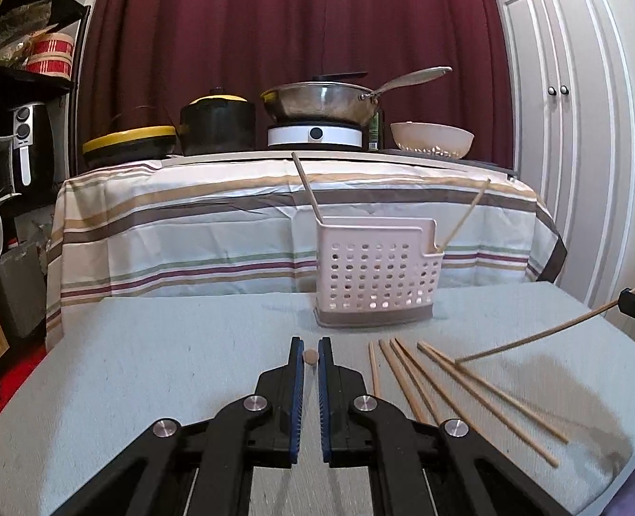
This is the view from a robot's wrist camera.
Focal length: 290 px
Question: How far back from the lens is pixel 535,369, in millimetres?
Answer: Close to 284 millimetres.

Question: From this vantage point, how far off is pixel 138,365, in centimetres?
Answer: It's about 29 centimetres away.

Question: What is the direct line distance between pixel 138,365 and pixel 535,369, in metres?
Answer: 0.51 metres or so.

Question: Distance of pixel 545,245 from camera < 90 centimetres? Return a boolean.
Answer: True

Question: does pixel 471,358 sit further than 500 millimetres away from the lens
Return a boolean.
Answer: False

